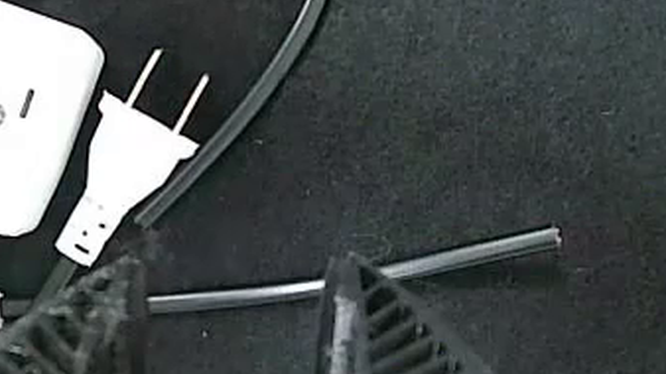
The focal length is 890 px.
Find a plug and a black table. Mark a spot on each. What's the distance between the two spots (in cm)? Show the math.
Plug: pixel (123, 158), depth ≈ 20.2 cm
Black table: pixel (649, 65), depth ≈ 20.0 cm
Difference across the image ≈ 11.9 cm
Depth difference = 20.2 - 20.0 = 0.2 cm
Straight-line distance = √(difference across the image² + depth difference²) = √(11.9² + 0.2²) = 11.9 cm
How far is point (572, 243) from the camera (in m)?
0.200
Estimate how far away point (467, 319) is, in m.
0.201
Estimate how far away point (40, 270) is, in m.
0.212
